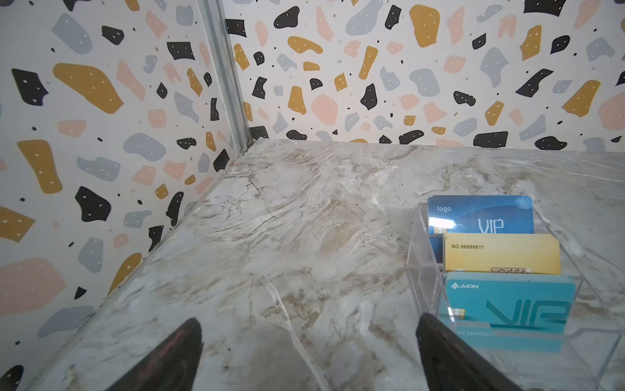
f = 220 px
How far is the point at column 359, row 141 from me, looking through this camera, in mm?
It's roughly 479 mm from the lens.
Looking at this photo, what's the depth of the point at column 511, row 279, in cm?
Looks like 15.3 cm.
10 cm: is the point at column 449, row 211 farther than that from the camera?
yep
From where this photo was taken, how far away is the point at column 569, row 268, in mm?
The depth is 218 mm.
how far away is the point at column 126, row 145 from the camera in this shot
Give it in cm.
Depth: 29.9 cm.
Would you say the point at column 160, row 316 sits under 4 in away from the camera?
nope
